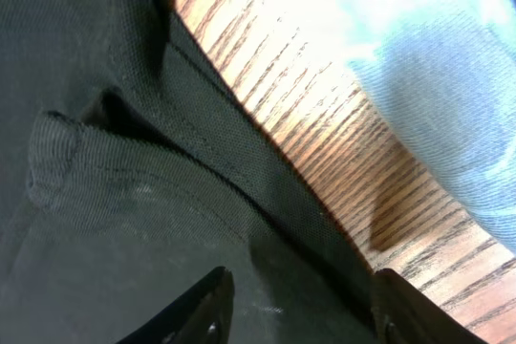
what sideways move puts the gripper in line with the denim? Right 3.8 centimetres
gripper cam: up or down to line up with the denim? Up
What is the distance between the camera and the denim? About 6.4 centimetres
